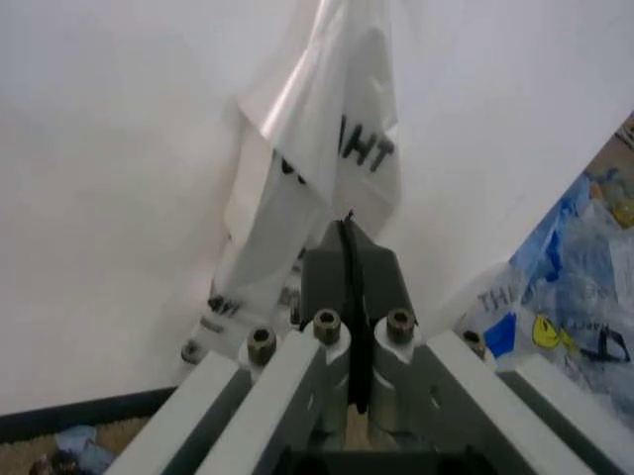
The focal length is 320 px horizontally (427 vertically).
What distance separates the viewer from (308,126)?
271 mm

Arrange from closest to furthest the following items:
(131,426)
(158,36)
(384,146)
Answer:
(158,36)
(384,146)
(131,426)

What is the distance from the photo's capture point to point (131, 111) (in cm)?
26.0

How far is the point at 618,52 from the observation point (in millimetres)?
396

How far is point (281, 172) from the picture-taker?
0.930ft

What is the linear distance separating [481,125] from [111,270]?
44.6 cm

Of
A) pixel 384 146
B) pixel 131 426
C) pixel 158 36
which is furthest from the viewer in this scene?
pixel 131 426

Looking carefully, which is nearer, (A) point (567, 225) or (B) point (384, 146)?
(B) point (384, 146)

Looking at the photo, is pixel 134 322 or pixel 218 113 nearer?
pixel 218 113

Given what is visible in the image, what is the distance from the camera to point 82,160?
27.0 cm

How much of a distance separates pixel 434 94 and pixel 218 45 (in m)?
0.224

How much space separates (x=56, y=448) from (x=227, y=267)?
38.0 cm

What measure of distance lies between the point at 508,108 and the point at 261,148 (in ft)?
1.022

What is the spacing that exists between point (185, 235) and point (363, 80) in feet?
0.717

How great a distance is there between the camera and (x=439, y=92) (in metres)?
0.344

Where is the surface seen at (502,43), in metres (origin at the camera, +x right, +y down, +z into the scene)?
(0.196, -0.154, 0.333)

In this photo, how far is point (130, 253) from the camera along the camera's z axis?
338 mm

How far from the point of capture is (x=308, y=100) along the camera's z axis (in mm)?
262

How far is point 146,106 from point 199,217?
0.334ft

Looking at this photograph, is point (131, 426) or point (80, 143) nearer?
point (80, 143)

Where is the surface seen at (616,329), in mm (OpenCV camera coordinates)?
(665, 149, 705)

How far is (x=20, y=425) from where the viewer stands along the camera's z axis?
1.429ft

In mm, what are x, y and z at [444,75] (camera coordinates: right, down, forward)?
(134, -128, 333)
